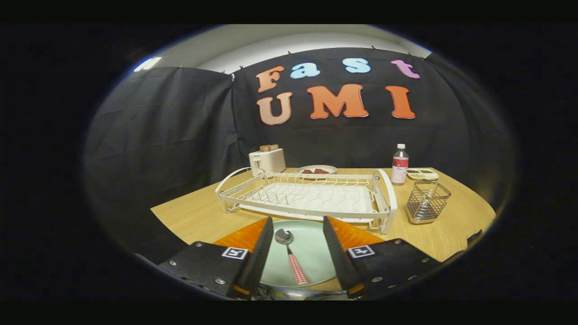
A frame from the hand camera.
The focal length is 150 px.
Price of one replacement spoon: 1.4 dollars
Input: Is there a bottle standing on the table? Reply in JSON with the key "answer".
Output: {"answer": "yes"}
Input: In this image, which is closer: the point at x=226, y=219 or the point at x=213, y=89?
Output: The point at x=226, y=219
Input: Could you estimate how far the plate at x=311, y=252 is from the camera?
Output: Approx. 20.4 cm
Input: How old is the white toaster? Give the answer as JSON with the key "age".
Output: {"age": "can't tell from the photo"}
Input: So how much further back is the point at x=180, y=226 than the spoon at x=291, y=257, then?
Output: Approx. 9.6 cm
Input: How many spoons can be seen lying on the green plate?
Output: There is one spoon on the green plate.
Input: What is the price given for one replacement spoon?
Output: The price given for one replacement spoon is 1.4 dollars.
Input: What's the distance from my viewpoint to the dish rack at x=306, y=198?
Output: Approx. 44.7 cm
